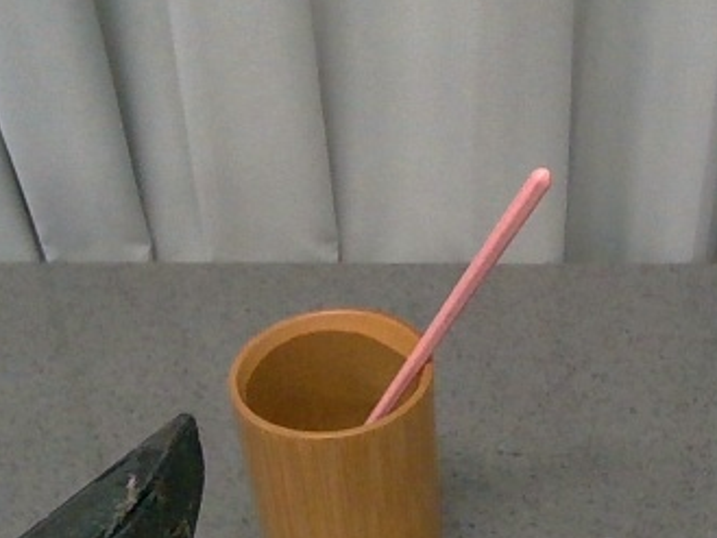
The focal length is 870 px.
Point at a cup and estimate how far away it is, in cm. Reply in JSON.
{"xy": [345, 488], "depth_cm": 32.7}
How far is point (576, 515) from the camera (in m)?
0.445
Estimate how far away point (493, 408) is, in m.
0.514
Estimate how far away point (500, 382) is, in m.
0.535
